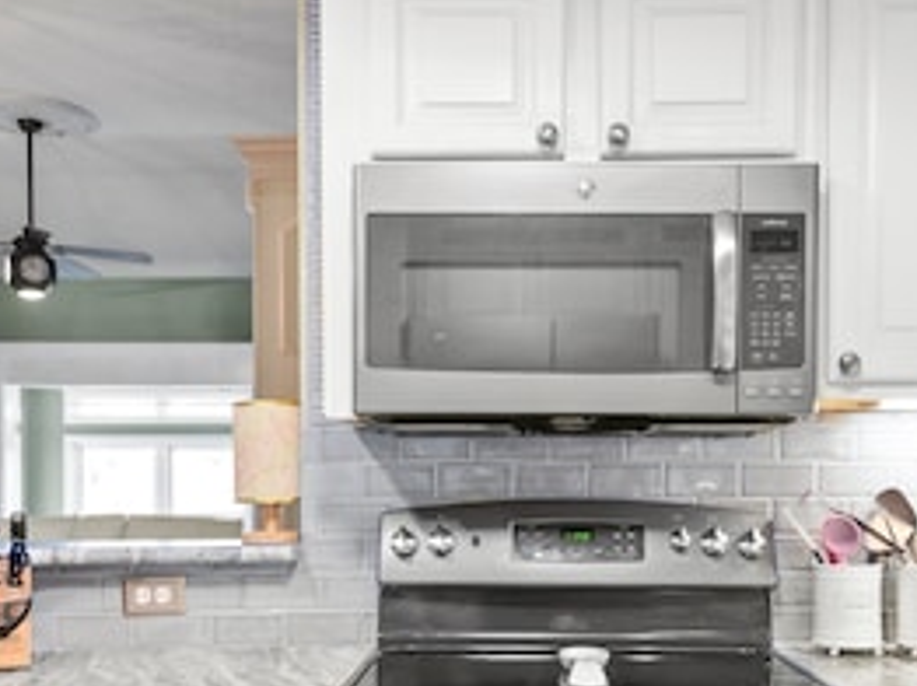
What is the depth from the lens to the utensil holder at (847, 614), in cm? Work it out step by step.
Edges: (846, 563), (846, 654)
True size across the line of sight: about 16.3 cm
Size in pixels = 654 - 563 = 91 px
Focal length: about 1050 px
Depth = focal length * true size / size in pixels = 1050 * 16.3 / 91 = 188.1 cm
